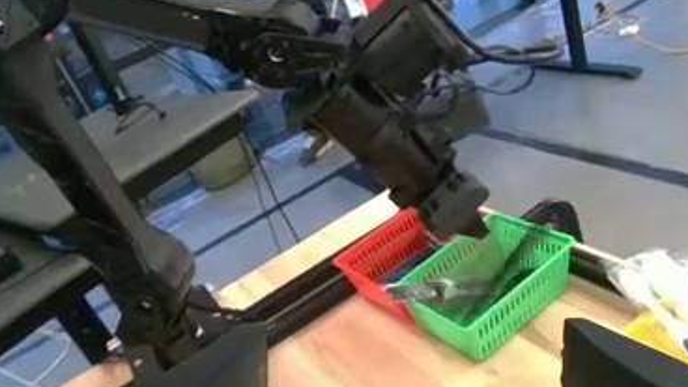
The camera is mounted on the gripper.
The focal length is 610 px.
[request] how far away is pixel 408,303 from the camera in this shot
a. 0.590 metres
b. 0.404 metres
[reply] a.
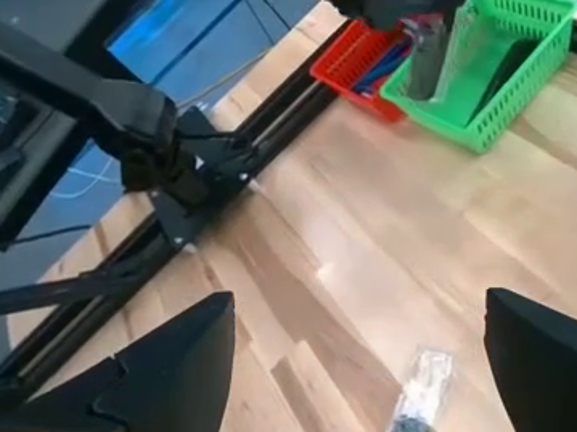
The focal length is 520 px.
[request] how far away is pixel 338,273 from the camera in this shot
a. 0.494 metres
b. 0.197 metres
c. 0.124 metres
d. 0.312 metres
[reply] a.
